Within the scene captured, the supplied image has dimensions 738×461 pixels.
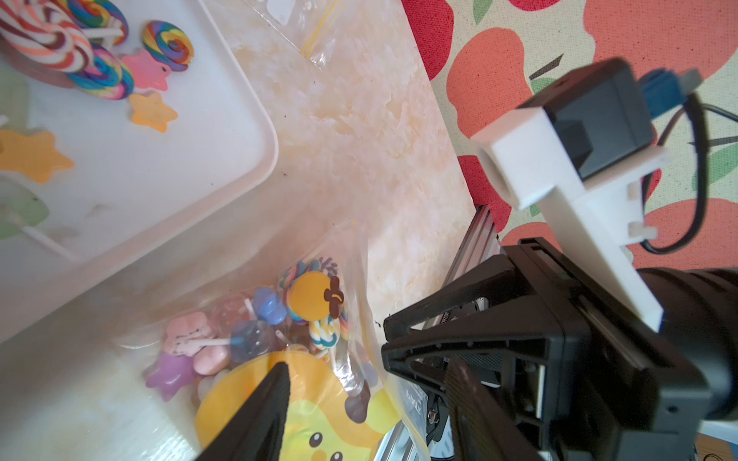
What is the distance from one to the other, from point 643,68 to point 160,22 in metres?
0.538

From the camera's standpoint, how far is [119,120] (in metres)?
0.136

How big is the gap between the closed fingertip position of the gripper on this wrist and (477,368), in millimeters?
61

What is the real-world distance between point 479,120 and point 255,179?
447mm

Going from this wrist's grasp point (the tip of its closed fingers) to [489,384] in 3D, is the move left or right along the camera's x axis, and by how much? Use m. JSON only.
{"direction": "right", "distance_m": 0.059}

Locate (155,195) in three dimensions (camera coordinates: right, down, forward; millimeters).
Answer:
(-116, -16, 143)

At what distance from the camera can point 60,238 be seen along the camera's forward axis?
4.57 inches

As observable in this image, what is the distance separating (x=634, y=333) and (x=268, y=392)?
11.8 cm

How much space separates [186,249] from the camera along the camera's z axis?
0.499ft

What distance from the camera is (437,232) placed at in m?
0.376

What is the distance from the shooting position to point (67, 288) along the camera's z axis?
115mm

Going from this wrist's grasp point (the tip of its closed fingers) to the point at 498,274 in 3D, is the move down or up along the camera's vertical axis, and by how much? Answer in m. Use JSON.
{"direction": "up", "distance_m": 0.027}

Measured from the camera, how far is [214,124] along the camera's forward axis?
0.171 metres

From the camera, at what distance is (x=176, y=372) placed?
0.139 m

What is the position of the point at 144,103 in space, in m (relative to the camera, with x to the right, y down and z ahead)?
(-0.121, -0.063, 0.142)

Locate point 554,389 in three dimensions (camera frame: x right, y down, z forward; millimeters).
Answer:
(71, 57, 96)

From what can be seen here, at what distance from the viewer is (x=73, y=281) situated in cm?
11.7

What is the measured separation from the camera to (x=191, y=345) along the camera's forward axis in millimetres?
139

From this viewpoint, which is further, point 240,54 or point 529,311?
point 240,54

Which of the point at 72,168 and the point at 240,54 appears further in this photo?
the point at 240,54

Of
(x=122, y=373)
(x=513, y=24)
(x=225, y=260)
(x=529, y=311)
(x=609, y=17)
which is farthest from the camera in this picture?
(x=513, y=24)

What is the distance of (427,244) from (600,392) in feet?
0.869

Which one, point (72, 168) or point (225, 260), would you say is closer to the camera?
point (72, 168)

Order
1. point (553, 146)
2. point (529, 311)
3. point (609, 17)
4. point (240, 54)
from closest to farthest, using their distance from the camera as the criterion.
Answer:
point (553, 146), point (529, 311), point (240, 54), point (609, 17)

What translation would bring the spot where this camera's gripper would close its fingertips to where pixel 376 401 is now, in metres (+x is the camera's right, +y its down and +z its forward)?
(0.007, 0.052, 0.065)

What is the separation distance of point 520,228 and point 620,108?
1.749ft

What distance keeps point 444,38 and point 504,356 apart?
50.4 cm
